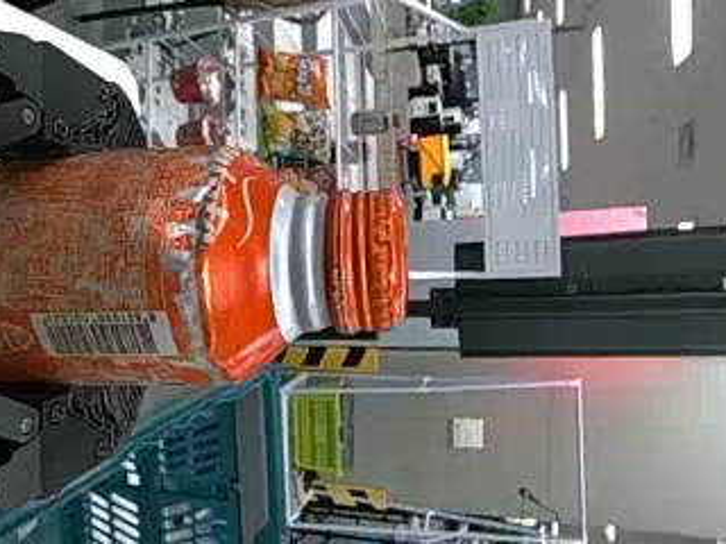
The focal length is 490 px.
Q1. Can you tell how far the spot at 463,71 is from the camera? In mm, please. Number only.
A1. 8306

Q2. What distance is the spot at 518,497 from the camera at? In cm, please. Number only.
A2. 207.5

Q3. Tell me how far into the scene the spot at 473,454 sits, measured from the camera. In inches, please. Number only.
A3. 83.4

